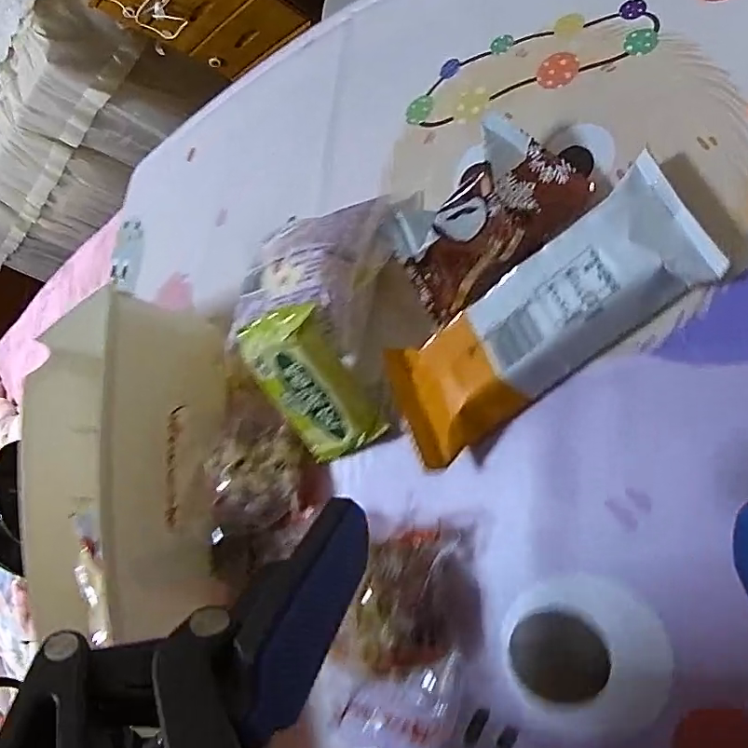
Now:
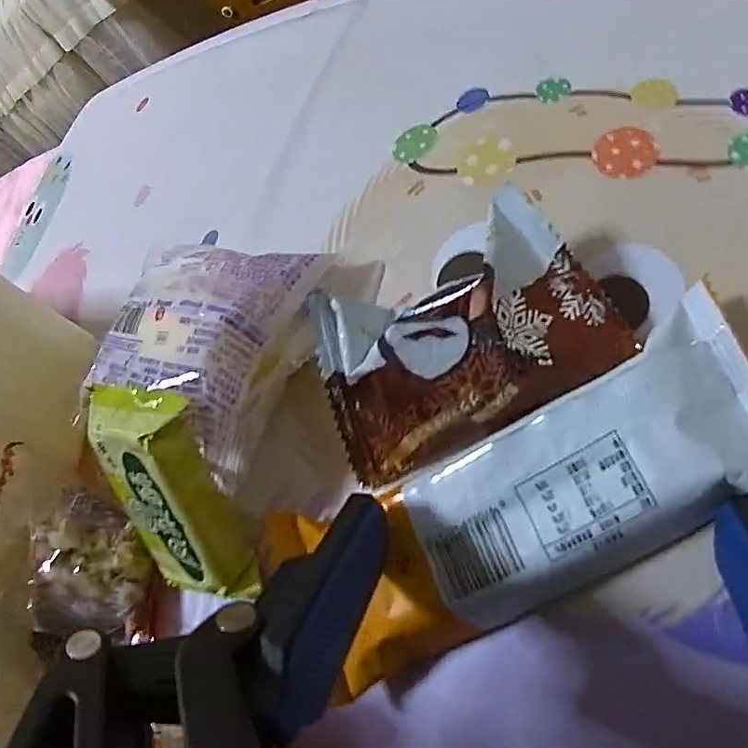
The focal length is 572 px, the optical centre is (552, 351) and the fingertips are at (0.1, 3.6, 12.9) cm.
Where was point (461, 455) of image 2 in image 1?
[497, 282]
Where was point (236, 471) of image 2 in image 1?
[355, 345]
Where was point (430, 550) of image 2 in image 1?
[486, 341]
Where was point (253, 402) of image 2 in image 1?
[357, 300]
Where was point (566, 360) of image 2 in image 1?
[549, 207]
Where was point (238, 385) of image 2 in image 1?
[345, 289]
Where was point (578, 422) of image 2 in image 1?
[567, 246]
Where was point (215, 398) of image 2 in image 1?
[333, 300]
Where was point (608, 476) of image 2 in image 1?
[589, 275]
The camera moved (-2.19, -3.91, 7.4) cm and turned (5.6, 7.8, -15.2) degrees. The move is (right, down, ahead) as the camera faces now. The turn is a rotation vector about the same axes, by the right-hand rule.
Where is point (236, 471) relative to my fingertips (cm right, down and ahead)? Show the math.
Same point in image 1: (355, 345)
Lens distortion: too large to triangulate
Depth by eye ≈ 13.4 cm
Right of the camera ≈ -8.5 cm
Down from the camera ≈ 3.2 cm
Offset = (right, down, depth) − fingertips = (-8.5, 3.2, 13.4) − (0.1, 3.6, 12.9) = (-8.6, -0.4, 0.5) cm
If I closed now, would that point be between the fingertips? no
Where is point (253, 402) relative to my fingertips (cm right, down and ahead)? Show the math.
Same point in image 1: (357, 300)
Lens distortion: too large to triangulate
Depth by eye ≈ 14.0 cm
Right of the camera ≈ -8.1 cm
Down from the camera ≈ 1.4 cm
Offset = (right, down, depth) − fingertips = (-8.1, 1.4, 14.0) − (0.1, 3.6, 12.9) = (-8.2, -2.2, 1.1) cm
If I closed now, would that point be between the fingertips? no
